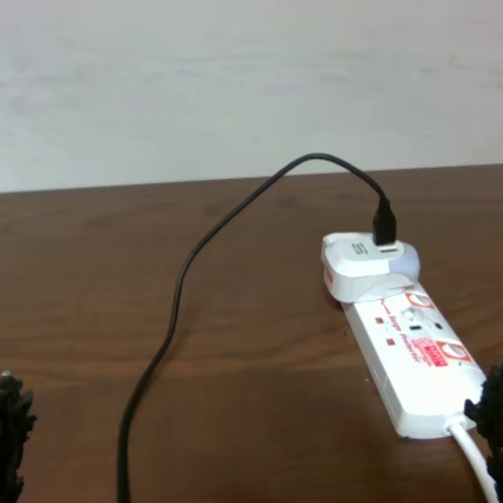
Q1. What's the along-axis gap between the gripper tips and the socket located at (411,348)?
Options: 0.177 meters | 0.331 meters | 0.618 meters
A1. 0.177 meters

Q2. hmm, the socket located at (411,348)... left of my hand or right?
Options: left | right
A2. right

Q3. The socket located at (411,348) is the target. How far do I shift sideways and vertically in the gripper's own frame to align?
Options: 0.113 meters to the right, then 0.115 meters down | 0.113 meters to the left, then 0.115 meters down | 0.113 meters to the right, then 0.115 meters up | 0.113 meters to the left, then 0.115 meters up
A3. 0.113 meters to the right, then 0.115 meters down

